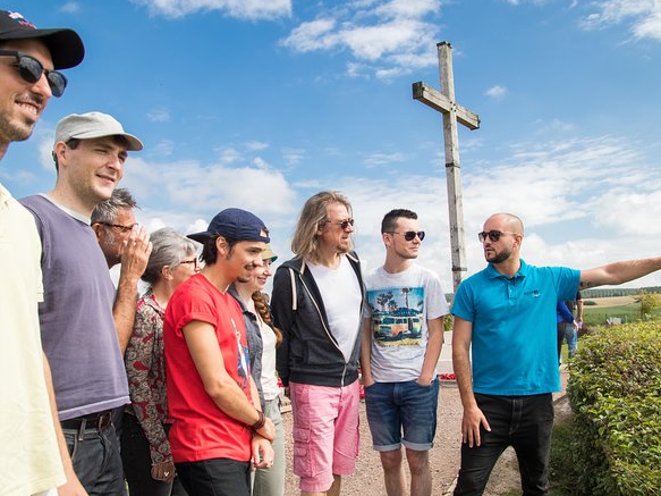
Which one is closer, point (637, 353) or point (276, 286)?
point (276, 286)

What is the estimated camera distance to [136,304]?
123 inches

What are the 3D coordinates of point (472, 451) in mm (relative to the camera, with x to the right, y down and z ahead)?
(1027, 1471, 4218)

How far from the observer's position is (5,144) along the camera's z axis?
1.83 m

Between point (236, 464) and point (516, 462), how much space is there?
472cm

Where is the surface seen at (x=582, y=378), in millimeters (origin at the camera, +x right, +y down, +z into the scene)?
(2392, 1240, 5541)

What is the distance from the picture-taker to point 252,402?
3.21 m

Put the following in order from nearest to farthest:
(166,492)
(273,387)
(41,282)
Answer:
(41,282) → (166,492) → (273,387)

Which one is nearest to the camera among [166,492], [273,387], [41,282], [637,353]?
[41,282]

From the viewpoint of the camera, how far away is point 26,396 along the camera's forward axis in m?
1.76

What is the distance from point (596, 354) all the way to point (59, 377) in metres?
5.70

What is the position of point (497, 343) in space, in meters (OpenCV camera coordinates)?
(1.22, 0.70, 4.27)

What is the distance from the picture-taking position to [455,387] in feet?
36.8

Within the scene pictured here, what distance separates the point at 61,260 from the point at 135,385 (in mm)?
1040

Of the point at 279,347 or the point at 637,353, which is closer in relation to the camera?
the point at 279,347

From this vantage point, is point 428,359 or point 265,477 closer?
point 265,477

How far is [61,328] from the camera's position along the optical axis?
2.36 m

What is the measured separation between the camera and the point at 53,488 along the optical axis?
1858 millimetres

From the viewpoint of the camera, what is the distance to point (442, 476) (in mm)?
6328

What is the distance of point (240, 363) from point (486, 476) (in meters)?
2.22

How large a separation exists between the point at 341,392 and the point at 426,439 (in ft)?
2.77

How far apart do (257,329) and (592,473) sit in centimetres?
328

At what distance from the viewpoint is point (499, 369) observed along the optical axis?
4235 millimetres
